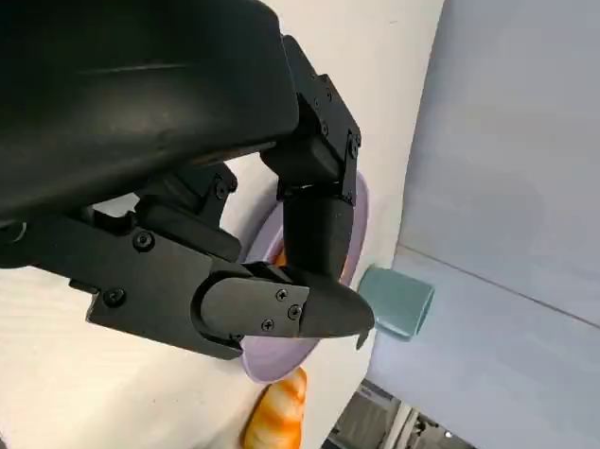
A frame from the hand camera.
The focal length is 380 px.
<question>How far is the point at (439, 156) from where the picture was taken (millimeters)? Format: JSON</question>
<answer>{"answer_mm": 521}</answer>
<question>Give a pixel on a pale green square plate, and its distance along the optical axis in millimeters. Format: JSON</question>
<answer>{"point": null, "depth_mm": null}</answer>
